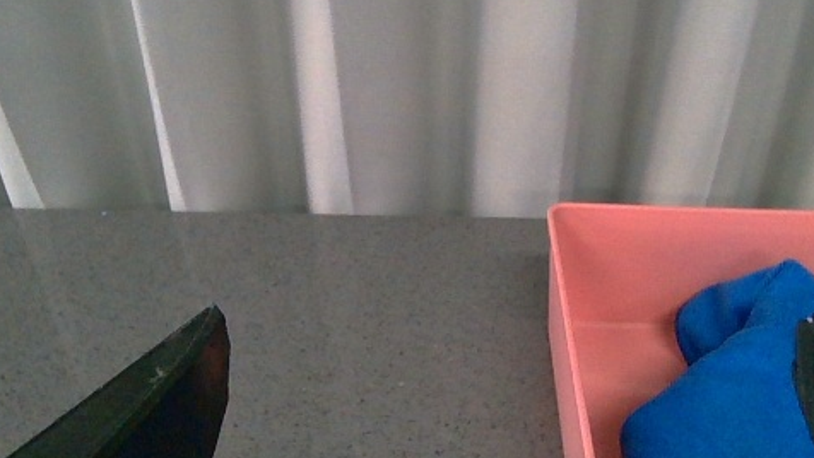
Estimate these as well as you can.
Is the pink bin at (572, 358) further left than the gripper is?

No.

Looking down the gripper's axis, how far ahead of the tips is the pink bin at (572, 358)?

18.9cm.

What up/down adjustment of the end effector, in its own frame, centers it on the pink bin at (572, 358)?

Down 19.4cm.

